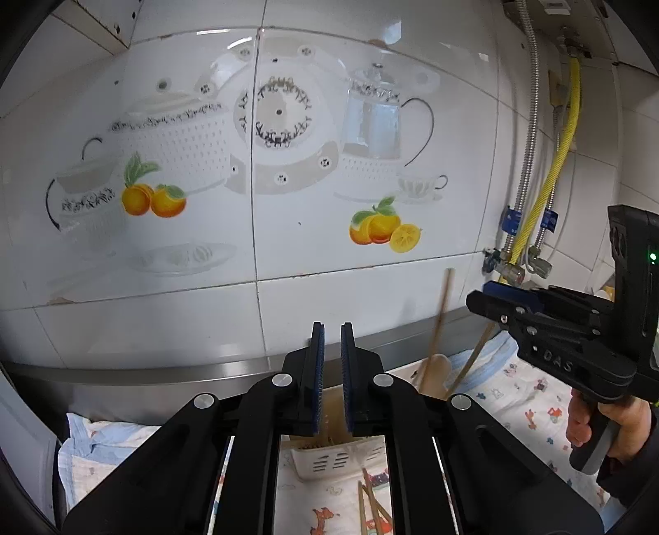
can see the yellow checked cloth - nope
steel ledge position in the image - <164, 372>
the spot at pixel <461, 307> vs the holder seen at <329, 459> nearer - the holder seen at <329, 459>
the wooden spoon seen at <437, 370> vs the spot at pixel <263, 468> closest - the spot at pixel <263, 468>
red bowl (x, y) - not in frame
